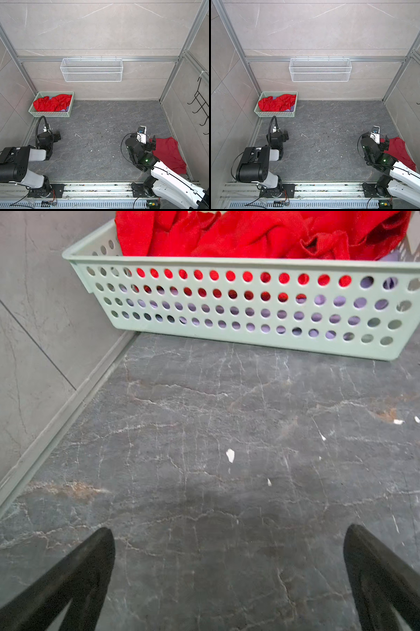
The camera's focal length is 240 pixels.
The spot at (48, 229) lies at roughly 0.254 m from the camera.
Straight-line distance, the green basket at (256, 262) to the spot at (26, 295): 0.233 m.
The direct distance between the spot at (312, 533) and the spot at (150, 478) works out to 0.116 m.
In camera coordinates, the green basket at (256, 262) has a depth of 0.177 m.
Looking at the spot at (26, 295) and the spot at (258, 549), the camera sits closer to the spot at (258, 549).
